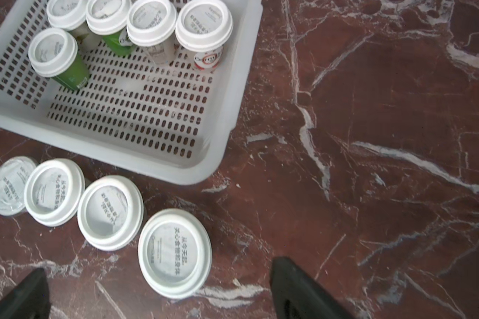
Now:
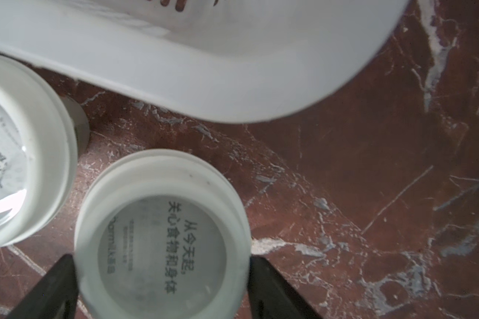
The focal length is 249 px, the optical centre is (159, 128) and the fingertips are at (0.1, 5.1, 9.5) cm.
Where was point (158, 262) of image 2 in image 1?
[172, 258]
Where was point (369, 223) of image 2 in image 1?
[316, 274]
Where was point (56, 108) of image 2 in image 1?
[138, 193]
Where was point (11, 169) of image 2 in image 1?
[118, 217]
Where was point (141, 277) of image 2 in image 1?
[165, 265]
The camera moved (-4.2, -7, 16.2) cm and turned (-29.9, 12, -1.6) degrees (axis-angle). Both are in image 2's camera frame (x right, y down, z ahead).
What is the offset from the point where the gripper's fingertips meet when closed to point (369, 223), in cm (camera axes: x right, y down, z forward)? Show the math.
Match in image 1: (316, 274)
Lens distortion: small
Without the rotation = (316, 274) rotated by (29.9, -12, 1.6) degrees = (234, 127)
Disparity in x = 234 − 369 = -135 px
Pixels from centre = 234 − 159 = 75 px
Depth = (focal length × move right − pixels from centre × move ahead) / disparity = (249 × (-4.2) − 75 × 16.2) / (-135) = (-1045.8 − 1215) / (-135) = -2260.8 / (-135) = 16.7 cm
Right of the camera ≈ 14.1 cm
Down from the camera ≈ 6.0 cm
From the fingertips = (right, down, depth) − fingertips = (14.1, 6.0, 16.7) − (0.1, 5.1, 9.5) = (14.0, 0.9, 7.2) cm
Would closing now pinch that exact spot? no
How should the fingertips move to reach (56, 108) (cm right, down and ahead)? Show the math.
Match in image 1: (138, 193)
Lens distortion: small, but non-square pixels can throw off triangulation
Depth ≈ 9.6 cm
Right of the camera = (x − centre x) × depth / focal length = (56 − 159) × 9.6 / 249 = -4.0 cm
Down from the camera = (y − centre y) × depth / focal length = (108 − 128) × 9.6 / 249 = -0.8 cm
From the fingertips = (right, down, depth) − fingertips = (-4.0, -0.8, 9.6) − (0.1, 5.1, 9.5) = (-4.1, -5.9, 0.1) cm
Would closing now pinch that exact spot? no
